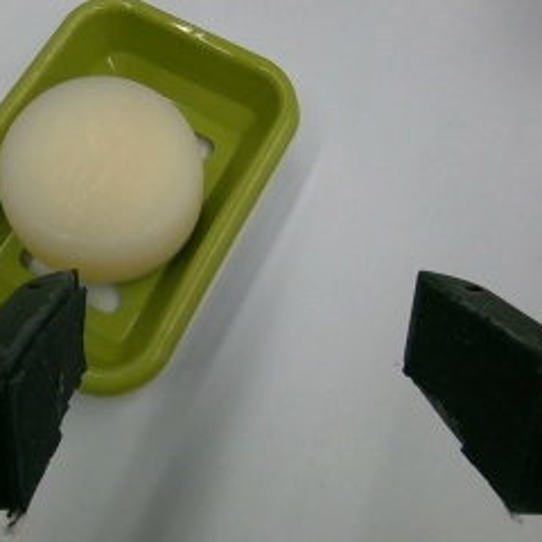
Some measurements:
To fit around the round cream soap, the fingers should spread 6.6 cm.
